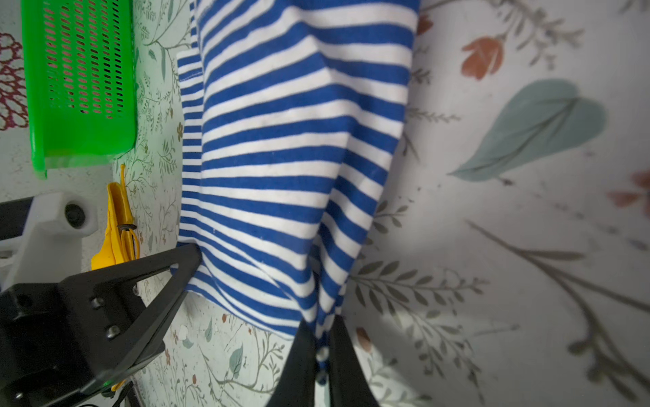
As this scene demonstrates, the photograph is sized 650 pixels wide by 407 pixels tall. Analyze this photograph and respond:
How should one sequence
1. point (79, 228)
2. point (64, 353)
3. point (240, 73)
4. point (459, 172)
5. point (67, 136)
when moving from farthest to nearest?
point (67, 136)
point (79, 228)
point (64, 353)
point (240, 73)
point (459, 172)

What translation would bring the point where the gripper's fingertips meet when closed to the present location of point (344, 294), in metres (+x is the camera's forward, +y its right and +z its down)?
(0.000, 0.010, -0.013)

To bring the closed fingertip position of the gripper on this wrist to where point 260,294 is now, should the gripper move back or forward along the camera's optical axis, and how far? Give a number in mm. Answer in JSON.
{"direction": "forward", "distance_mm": 23}

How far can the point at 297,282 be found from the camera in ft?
0.295

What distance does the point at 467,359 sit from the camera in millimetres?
74

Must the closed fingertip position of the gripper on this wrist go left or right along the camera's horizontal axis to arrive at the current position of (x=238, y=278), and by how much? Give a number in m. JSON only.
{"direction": "left", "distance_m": 0.047}

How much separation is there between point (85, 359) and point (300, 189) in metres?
0.162

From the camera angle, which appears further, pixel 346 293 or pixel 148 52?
pixel 148 52

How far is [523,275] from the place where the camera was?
64 millimetres

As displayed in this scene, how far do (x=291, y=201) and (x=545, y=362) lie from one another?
3.50 inches

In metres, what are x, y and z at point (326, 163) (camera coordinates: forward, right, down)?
(0.082, 0.001, -0.011)

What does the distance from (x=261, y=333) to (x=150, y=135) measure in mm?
284

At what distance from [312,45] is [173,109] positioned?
227mm

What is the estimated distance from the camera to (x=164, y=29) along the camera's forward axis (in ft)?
0.823

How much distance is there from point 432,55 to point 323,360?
0.349 ft

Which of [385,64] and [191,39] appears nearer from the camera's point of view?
[385,64]

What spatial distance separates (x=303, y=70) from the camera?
0.257 feet

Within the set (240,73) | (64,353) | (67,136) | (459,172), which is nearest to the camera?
(459,172)

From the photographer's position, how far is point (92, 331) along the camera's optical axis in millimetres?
136

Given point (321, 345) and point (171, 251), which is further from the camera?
point (171, 251)

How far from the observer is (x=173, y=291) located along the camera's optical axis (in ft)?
0.530

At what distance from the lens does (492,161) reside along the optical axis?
0.068m

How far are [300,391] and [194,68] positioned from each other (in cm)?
20.6

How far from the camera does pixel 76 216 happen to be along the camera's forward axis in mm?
181

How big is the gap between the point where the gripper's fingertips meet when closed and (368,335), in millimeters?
21

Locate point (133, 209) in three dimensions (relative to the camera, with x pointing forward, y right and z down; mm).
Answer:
(370, -310, 18)

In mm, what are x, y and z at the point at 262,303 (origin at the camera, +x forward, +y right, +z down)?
(118, -32, 51)
